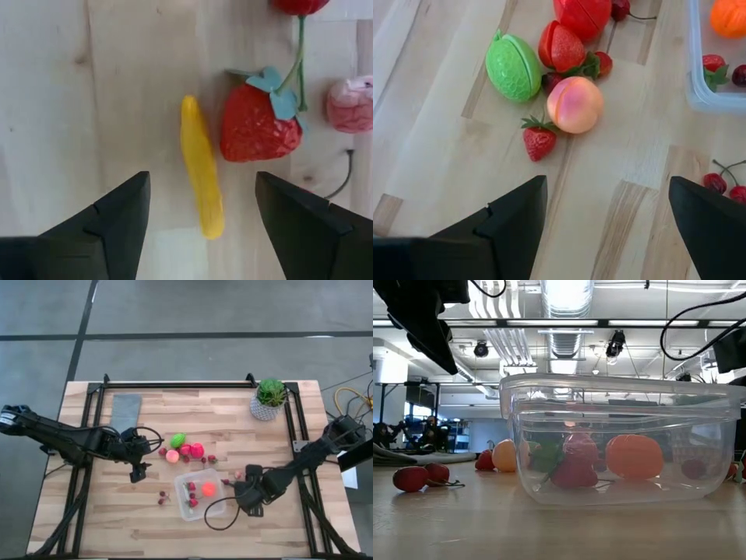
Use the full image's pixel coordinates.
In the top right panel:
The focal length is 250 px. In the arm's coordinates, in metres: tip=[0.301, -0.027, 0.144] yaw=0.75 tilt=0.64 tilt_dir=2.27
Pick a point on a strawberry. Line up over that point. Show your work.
Strawberry: at (539, 143)
Where the gripper would land: (592, 204)
Offset right in the image ≈ -0.052 m
Offset up in the image ≈ 0.056 m
Image right, in the arm's axes = (cos(yaw), sin(yaw)) = (cos(0.75), sin(0.75)) = (0.732, 0.682)
Image up, in the arm's axes = (-sin(yaw), cos(yaw)) = (-0.682, 0.732)
Move = offset right × image right + offset up × image up = -0.052 × (0.732, 0.682) + 0.056 × (-0.682, 0.732) = (-0.076, 0.006) m
Goal = tip + move = (0.301, -0.027) + (-0.076, 0.006) = (0.225, -0.021) m
Length of the move = √((-0.076)² + 0.006²) = 0.076 m
Lined up already (within 0.02 m)? 0.076 ≥ 0.02, so no
